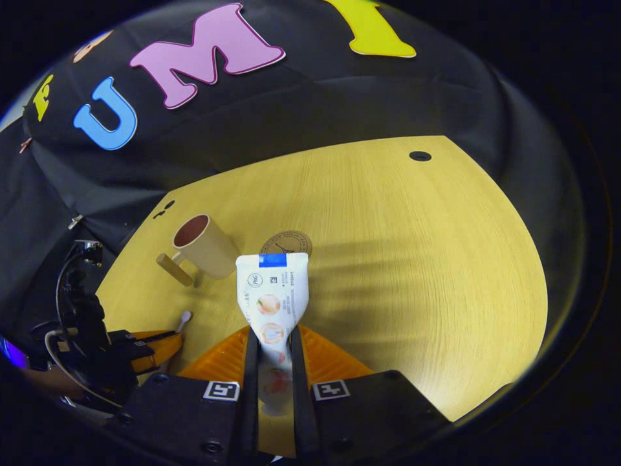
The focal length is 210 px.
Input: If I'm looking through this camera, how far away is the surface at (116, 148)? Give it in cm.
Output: 44.5 cm
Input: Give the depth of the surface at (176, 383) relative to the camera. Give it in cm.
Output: 5.1 cm
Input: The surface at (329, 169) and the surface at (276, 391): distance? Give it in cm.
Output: 48.2 cm
